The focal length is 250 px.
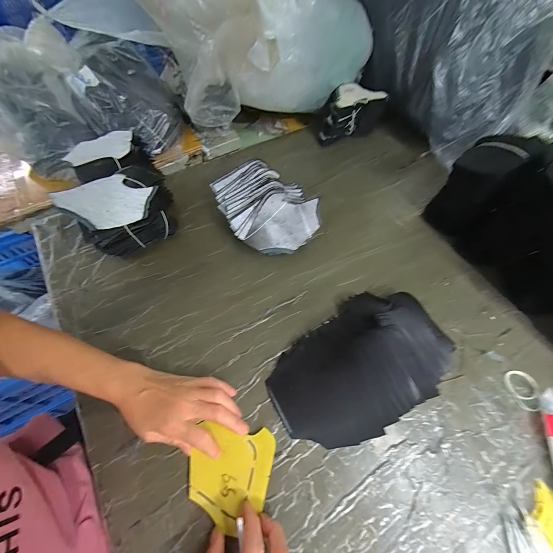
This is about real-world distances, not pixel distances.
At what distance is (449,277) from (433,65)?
439 mm

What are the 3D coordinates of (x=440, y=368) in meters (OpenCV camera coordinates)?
(0.218, 0.122, 0.333)

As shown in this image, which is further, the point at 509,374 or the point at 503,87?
the point at 503,87

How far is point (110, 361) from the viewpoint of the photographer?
0.320 metres

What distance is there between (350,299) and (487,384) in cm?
22.7

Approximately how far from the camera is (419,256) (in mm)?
472

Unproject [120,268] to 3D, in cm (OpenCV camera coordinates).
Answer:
(-26.9, -1.3, 43.2)

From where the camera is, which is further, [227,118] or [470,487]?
[227,118]

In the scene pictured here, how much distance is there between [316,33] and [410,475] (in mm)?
715

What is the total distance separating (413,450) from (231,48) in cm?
71.7

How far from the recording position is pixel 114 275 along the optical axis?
42.5 cm

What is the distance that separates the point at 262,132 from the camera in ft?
2.352

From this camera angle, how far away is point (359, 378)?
325 mm

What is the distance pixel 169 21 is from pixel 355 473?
817 mm

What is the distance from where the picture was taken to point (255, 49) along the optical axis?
0.446 m

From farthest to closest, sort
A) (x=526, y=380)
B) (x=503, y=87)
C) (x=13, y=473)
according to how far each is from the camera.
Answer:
(x=503, y=87)
(x=526, y=380)
(x=13, y=473)

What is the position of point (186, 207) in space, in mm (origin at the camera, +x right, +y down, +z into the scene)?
(-180, -138, 503)

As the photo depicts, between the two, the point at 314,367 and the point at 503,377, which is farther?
the point at 503,377

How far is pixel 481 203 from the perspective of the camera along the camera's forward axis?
452 mm

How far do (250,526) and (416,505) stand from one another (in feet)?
0.644

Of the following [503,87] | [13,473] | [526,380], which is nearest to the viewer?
[13,473]

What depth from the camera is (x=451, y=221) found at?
19.70 inches

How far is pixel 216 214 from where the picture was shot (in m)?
0.493
